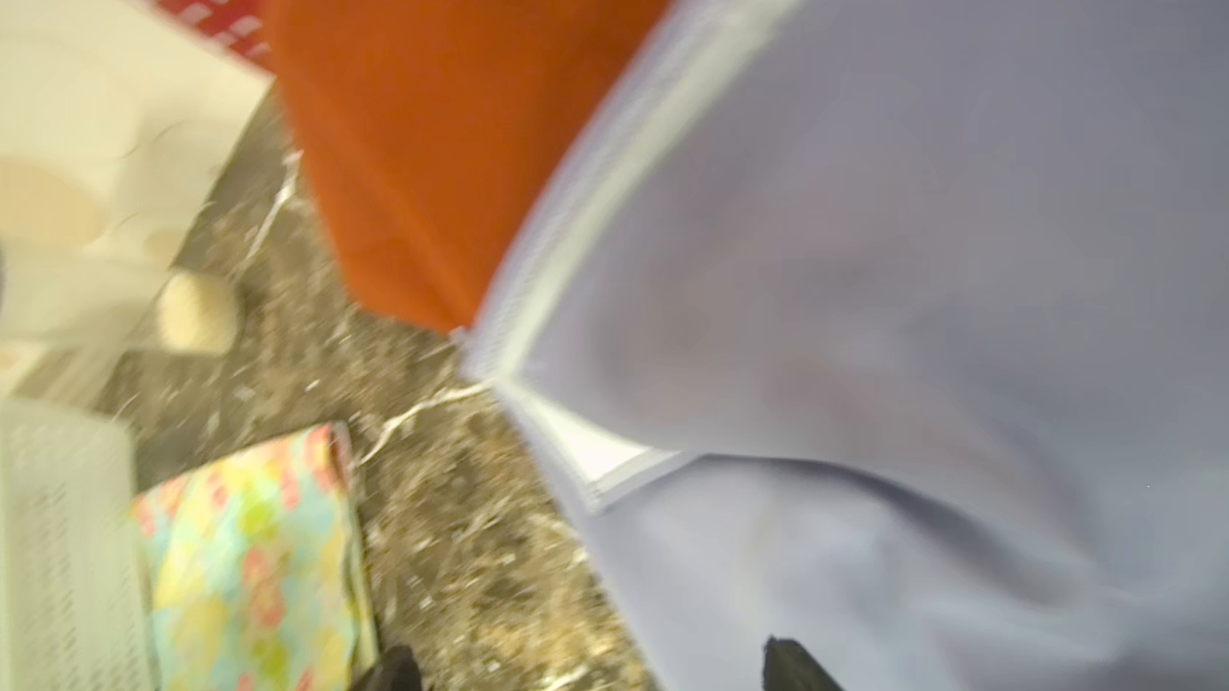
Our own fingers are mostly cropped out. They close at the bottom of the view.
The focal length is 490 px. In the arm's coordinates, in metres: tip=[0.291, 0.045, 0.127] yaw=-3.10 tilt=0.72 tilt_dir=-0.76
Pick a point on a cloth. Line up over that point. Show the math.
Cloth: at (252, 543)
Spot straight below the gripper: (751, 534)
Gap right in the picture ≈ -0.402 m
Gap up in the picture ≈ -0.057 m
Picture right, in the arm's axes = (cos(yaw), sin(yaw)) = (cos(-3.10), sin(-3.10)) = (-0.999, -0.042)
Picture up, in the arm's axes = (-sin(yaw), cos(yaw)) = (0.042, -0.999)
Move = gap right × picture right + gap up × picture up = -0.402 × (-0.999, -0.042) + (-0.057) × (0.042, -0.999) = (0.399, 0.074) m
Target = tip + move = (0.291, 0.045) + (0.399, 0.074) = (0.690, 0.119) m
Length of the move = √(0.399² + 0.074²) = 0.406 m
Lined up already (within 0.02 m)? 0.406 ≥ 0.02, so no
